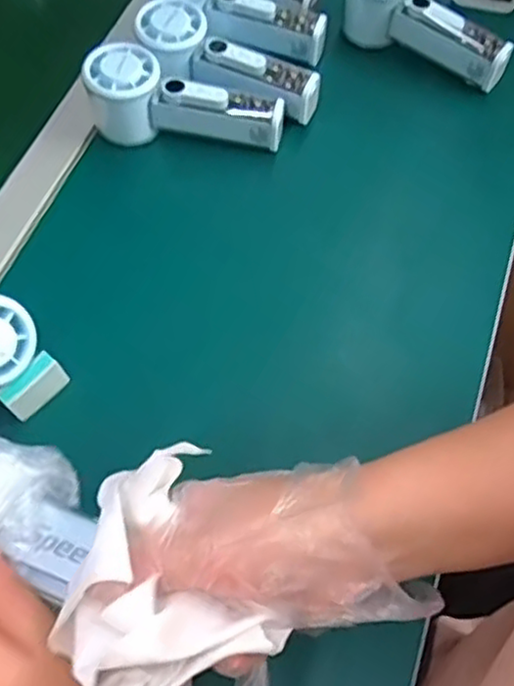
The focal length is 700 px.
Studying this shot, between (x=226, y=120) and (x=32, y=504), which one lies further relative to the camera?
(x=226, y=120)

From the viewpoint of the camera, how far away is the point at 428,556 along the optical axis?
313 millimetres

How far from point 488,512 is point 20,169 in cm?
45.7

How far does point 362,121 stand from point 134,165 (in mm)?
192

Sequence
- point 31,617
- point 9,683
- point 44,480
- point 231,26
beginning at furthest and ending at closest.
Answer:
point 231,26 > point 44,480 > point 31,617 > point 9,683

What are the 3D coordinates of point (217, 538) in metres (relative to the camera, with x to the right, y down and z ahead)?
(-0.015, 0.079, 0.285)

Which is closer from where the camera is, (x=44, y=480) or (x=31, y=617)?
(x=31, y=617)

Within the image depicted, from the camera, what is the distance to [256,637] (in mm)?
286

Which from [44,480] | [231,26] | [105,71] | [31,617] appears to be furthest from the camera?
[231,26]

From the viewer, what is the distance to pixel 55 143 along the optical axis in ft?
1.884

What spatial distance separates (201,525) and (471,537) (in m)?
0.123

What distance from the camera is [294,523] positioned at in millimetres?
275

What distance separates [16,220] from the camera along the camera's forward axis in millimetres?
588

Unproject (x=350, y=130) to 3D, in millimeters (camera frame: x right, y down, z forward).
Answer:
(78, -176, 570)

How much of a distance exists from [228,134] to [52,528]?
13.21 inches

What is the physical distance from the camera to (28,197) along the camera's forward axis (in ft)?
1.920

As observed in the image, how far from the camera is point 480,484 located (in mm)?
317

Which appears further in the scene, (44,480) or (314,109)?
(314,109)

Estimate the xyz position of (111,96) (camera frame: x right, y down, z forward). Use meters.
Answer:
(-0.107, -0.182, 0.519)

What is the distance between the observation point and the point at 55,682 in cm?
28.2

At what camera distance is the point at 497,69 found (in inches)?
21.64

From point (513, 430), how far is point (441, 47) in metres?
0.375
